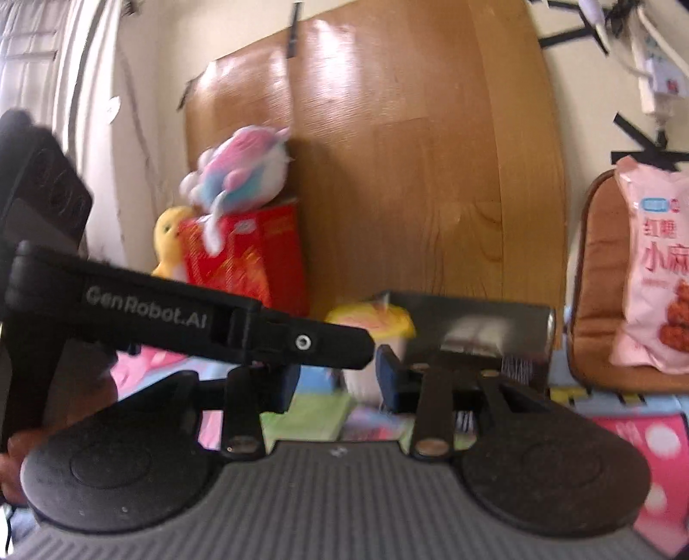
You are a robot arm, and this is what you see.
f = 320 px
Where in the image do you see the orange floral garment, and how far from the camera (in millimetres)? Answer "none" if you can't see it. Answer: none
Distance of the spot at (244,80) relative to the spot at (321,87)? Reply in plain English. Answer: It comes to 187 millimeters.
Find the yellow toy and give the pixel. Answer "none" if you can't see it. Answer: (170,241)
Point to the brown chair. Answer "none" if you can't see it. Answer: (596,275)
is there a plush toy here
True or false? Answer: true
